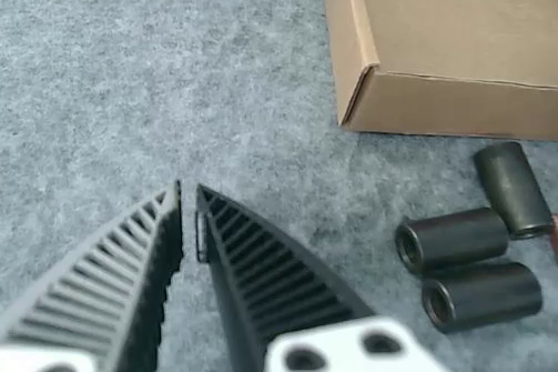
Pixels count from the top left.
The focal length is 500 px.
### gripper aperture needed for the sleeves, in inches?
0.7 in

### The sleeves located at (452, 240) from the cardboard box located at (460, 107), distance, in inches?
2.1 in

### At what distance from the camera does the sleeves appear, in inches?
6.8 in

